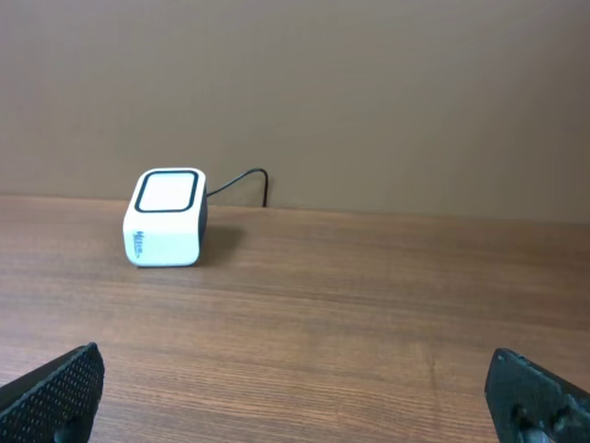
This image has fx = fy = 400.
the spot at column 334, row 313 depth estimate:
40.7 cm
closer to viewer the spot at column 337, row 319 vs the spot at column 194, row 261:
The spot at column 337, row 319
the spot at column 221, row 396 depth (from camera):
31.2 cm
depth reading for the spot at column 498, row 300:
42.5 cm
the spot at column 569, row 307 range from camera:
41.4 cm
